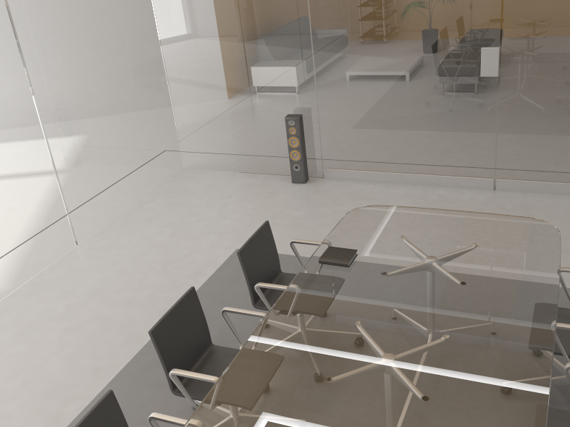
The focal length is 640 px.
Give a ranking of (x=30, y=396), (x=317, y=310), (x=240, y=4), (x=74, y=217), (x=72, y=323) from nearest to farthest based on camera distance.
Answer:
(x=317, y=310)
(x=30, y=396)
(x=72, y=323)
(x=74, y=217)
(x=240, y=4)

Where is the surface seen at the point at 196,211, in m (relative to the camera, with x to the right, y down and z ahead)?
(-0.86, -0.02, 6.28)

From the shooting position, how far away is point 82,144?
5850 millimetres

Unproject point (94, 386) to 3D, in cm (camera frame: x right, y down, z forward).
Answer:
(-120, 109, 405)

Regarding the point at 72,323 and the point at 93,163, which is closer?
the point at 72,323

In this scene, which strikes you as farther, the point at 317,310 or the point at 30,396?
the point at 30,396

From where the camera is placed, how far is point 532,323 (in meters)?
2.97

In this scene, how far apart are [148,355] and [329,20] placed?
3.44 meters

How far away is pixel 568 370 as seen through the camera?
2.82m

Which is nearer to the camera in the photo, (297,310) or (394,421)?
(394,421)

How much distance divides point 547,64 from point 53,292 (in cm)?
446

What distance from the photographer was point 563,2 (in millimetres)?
5083

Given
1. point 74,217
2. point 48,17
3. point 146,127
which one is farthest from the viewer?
point 146,127

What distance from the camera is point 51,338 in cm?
459

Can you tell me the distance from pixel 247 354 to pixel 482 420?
1096 mm

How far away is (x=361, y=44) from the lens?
5.89m

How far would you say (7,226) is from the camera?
5.14m

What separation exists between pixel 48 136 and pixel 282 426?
3.82 m

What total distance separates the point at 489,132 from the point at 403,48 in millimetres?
1082

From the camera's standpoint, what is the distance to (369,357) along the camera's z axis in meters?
2.89

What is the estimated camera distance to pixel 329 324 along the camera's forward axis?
3.15 meters

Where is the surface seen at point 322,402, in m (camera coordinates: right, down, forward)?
(0.16, 0.79, 2.66)

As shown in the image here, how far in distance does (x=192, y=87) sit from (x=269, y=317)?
4145 millimetres
